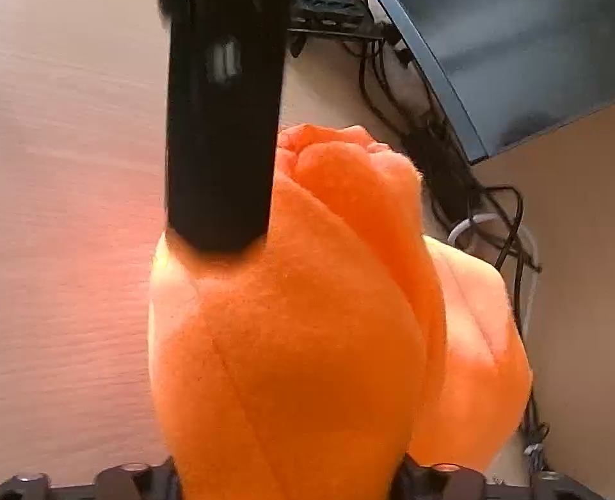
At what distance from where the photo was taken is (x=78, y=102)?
0.22m

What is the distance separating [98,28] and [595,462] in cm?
58.1

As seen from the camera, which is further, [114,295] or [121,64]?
[121,64]

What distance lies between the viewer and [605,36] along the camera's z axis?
0.28 meters

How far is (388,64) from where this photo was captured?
0.53 meters

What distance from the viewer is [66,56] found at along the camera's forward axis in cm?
22.4

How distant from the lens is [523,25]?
1.048 ft

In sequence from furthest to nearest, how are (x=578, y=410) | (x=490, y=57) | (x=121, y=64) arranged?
(x=578, y=410) → (x=490, y=57) → (x=121, y=64)

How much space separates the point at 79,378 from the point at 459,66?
13.35 inches

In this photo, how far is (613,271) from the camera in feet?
1.38

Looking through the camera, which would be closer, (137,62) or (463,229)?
(137,62)

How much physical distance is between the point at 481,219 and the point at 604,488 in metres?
0.32

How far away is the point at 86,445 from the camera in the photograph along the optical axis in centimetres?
15.1

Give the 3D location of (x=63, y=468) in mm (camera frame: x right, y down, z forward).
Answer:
(-87, 75, 141)

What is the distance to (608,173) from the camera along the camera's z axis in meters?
0.43

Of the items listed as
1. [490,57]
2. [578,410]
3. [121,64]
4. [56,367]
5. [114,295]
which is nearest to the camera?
[56,367]

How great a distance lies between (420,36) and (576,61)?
0.13 meters

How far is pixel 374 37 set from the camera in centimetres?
46.3

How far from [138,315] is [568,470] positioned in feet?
1.54

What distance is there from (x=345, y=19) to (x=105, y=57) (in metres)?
0.27

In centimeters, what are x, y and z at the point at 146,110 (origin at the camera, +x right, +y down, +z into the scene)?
(-8.9, -8.1, 25.2)

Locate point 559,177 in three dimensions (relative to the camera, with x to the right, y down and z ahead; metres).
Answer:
(0.269, -0.087, 0.461)

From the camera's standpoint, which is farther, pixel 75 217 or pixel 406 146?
pixel 406 146
